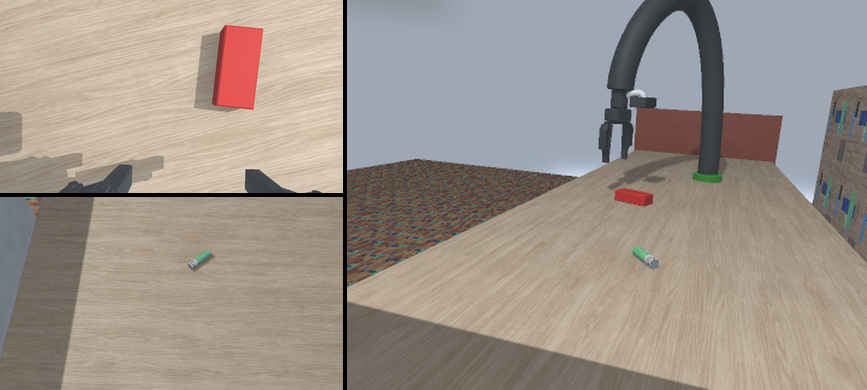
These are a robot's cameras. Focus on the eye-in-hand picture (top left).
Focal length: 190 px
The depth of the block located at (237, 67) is 18.0 centimeters.
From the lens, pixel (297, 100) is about 20.3 centimeters away.
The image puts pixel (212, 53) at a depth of 20.4 centimeters.
